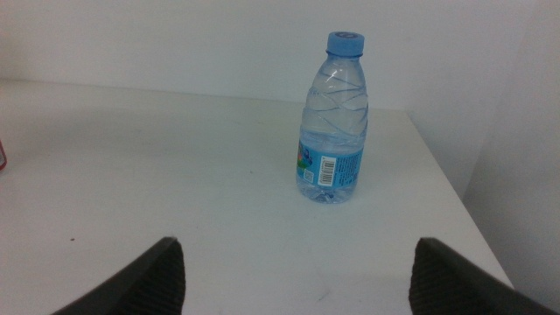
Is it a move to the right to line the TCP up with the blue cap at (345,44)?
(1) No
(2) Yes
2
Say the depth of the bottle at (333,129).
(1) 14.7 inches
(2) 4.2 inches
(3) 7.8 inches
1
Tell me the along-axis distance from the gripper's tips to the blue cap at (345,44).
(1) 6.4 inches
(2) 10.3 inches
2
wrist cam: the blue cap at (345,44) above or below the jaws' center line, how far
(1) up: 1.7 inches
(2) down: 1.7 inches
1
